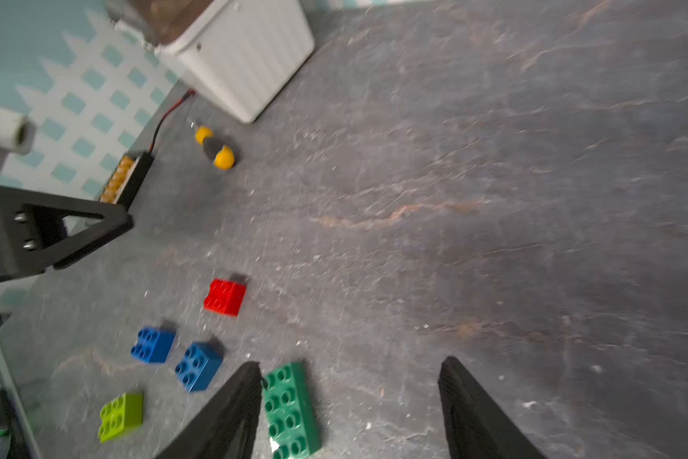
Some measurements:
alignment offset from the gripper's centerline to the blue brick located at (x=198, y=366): 14.7 cm to the left, then 13.9 cm down
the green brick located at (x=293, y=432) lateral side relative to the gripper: Left
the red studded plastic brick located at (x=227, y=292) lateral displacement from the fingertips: 12.9 cm to the left
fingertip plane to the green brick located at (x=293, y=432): 5.8 cm
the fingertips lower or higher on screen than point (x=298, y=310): Lower
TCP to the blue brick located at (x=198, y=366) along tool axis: 11.5 cm
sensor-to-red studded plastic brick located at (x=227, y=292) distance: 28.4 cm
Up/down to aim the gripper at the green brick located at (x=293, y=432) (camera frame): Down
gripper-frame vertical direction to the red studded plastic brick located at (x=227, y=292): Down
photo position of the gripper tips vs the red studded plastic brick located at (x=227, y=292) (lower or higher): Lower
